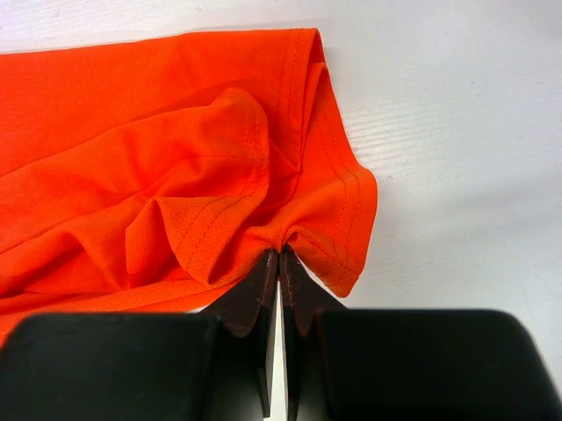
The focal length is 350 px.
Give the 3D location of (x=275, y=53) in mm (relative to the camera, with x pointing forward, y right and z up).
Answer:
(195, -1, 88)

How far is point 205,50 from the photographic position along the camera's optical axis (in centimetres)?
19.3

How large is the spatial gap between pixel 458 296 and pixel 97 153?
0.807 ft

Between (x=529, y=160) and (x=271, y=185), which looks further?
(x=529, y=160)

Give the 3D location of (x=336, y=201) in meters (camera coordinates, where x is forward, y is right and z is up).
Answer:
(0.181, 0.031, 0.004)

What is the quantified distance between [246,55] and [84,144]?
10.2 cm

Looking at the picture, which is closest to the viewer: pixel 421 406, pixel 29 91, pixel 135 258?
pixel 421 406

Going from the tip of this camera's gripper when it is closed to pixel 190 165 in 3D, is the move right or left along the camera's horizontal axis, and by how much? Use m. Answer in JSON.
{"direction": "left", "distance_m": 0.046}

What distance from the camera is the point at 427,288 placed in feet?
0.78

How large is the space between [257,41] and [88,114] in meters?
0.10

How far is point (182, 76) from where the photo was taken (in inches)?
7.61

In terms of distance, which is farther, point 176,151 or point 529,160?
point 529,160

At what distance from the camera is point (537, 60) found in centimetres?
22.6

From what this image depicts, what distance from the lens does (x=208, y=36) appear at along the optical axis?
19.5 cm

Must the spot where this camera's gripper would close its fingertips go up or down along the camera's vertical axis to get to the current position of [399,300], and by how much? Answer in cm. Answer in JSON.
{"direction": "down", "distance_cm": 4.2}

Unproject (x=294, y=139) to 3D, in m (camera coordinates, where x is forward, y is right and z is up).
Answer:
(0.199, 0.010, 0.040)

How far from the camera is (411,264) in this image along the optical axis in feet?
0.77

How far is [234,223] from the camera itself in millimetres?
169

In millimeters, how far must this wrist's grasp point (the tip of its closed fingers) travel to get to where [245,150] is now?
65

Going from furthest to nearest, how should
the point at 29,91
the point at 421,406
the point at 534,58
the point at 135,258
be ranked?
the point at 534,58, the point at 29,91, the point at 135,258, the point at 421,406

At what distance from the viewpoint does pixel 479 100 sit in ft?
0.74

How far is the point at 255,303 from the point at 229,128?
0.12 meters

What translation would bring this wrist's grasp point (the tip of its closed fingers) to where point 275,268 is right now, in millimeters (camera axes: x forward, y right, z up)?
(-30, -1, 0)

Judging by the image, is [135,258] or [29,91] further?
[29,91]

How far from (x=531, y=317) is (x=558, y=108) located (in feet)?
0.48

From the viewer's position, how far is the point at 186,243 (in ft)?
0.54

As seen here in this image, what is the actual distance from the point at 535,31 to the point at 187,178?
9.53 inches
